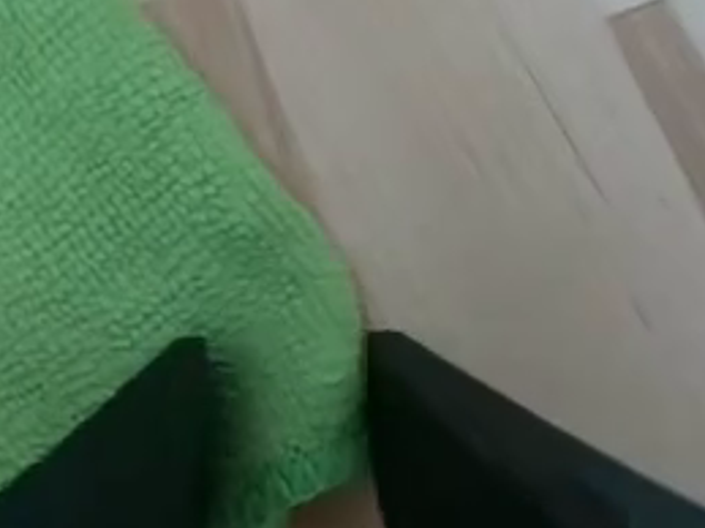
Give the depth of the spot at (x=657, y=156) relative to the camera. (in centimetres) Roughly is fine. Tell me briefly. Measured from the camera, the spot at (x=657, y=156) is 11 cm away.
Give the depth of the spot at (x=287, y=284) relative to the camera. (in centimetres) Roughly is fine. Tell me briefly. Measured from the camera, the spot at (x=287, y=284) is 10 cm away.
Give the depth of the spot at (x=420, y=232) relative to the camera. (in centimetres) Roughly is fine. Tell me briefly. Measured from the camera, the spot at (x=420, y=232) is 11 cm away.
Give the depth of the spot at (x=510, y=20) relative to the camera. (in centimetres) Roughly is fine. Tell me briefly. Measured from the camera, the spot at (x=510, y=20) is 11 cm away.
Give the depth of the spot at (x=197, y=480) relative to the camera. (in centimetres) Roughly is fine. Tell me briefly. Measured from the camera, the spot at (x=197, y=480) is 8 cm away.
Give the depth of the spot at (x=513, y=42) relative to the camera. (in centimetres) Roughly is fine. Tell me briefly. Measured from the camera, the spot at (x=513, y=42) is 11 cm away.
